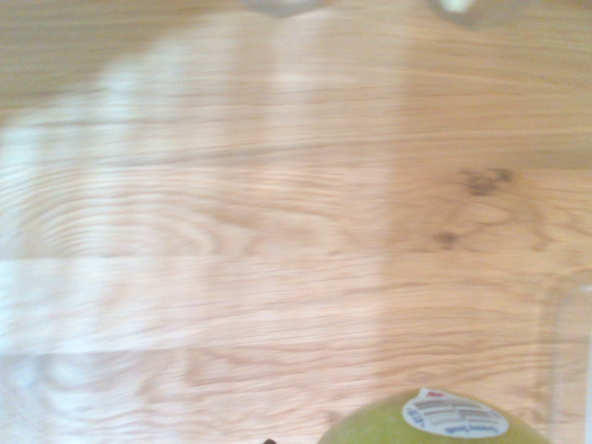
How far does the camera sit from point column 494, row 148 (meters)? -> The depth is 0.343 meters.
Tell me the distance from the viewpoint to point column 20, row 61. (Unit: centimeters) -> The camera is 32.7 centimeters from point column 20, row 61.
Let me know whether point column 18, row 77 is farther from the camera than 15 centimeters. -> Yes.
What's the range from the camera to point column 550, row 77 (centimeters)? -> I'd say 34.8 centimeters.
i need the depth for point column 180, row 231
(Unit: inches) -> Around 12.9 inches.
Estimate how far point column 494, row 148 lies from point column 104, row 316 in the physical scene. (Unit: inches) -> Just about 9.9 inches.
